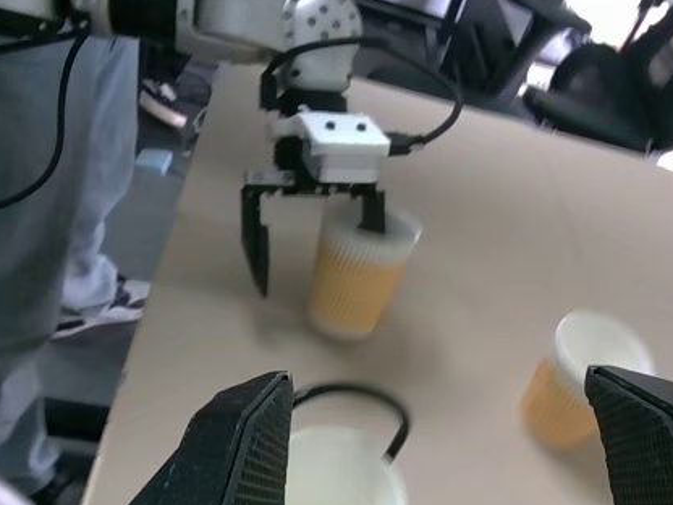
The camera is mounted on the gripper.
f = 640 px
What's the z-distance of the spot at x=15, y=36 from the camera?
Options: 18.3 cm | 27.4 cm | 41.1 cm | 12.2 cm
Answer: 41.1 cm
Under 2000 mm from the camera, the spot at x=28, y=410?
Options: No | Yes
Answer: Yes
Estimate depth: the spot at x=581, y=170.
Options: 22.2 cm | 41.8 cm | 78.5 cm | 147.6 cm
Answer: 78.5 cm
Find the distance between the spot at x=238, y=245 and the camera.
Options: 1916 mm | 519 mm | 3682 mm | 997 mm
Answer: 519 mm
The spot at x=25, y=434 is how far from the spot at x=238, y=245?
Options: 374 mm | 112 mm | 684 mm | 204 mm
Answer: 684 mm
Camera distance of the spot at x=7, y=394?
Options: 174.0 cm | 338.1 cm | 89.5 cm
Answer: 89.5 cm
